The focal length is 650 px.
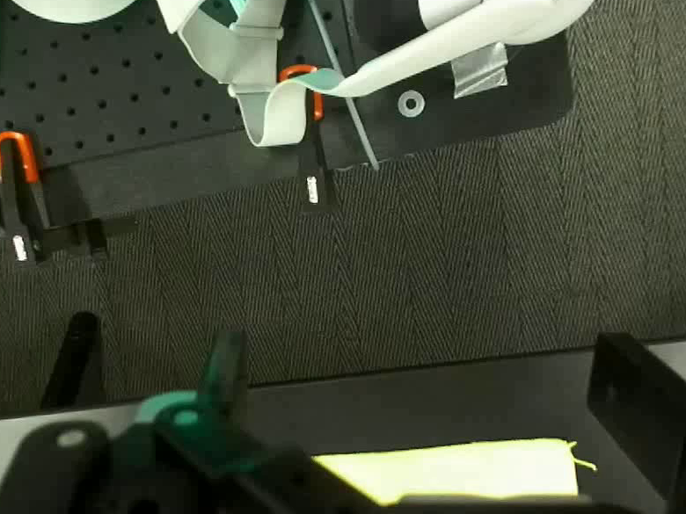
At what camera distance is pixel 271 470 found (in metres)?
0.092

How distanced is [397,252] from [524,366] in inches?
28.43

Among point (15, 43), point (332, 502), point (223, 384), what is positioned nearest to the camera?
point (332, 502)

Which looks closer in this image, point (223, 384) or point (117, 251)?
point (223, 384)

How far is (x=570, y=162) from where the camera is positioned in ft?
4.058

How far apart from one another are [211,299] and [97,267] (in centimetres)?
25.5

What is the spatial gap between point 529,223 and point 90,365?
0.935 metres

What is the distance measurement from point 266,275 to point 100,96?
0.830 meters

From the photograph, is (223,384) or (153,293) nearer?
(223,384)

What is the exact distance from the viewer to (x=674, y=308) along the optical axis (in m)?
1.266

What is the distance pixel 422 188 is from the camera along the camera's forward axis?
4.115 ft

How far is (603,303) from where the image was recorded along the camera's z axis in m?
1.271

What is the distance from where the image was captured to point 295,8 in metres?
0.468

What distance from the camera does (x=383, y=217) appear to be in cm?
126.6

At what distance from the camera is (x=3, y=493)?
0.091 meters

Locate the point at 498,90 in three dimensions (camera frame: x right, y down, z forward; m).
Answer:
(0.116, -0.126, 0.495)

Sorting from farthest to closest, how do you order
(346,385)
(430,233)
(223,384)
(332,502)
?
(430,233) → (346,385) → (223,384) → (332,502)

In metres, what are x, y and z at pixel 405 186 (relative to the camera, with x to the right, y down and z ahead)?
(0.119, -0.135, 1.255)

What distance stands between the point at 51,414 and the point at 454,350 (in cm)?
86.8

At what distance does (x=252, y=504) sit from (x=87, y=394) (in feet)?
4.443

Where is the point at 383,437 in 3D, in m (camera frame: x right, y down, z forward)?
(0.035, 0.161, 0.577)

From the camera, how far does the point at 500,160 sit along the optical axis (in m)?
1.240

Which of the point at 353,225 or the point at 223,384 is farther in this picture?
the point at 353,225
